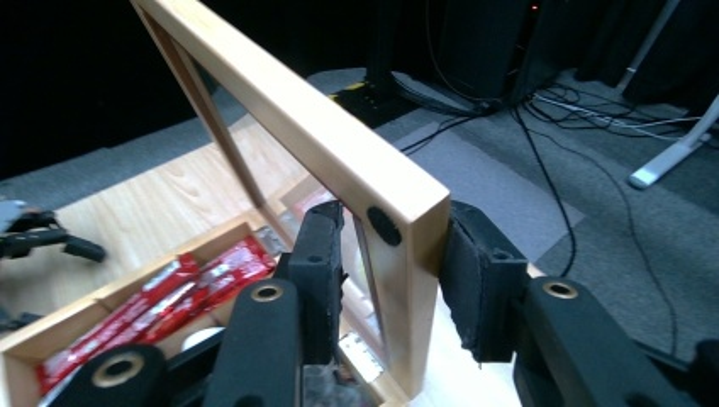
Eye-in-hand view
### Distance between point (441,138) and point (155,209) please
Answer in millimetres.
~1291 millimeters

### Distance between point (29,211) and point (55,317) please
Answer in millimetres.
~142 millimeters

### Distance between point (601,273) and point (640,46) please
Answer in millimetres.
~1204 millimeters

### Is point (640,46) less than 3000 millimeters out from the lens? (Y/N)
Y

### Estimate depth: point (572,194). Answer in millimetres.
~1362 millimeters

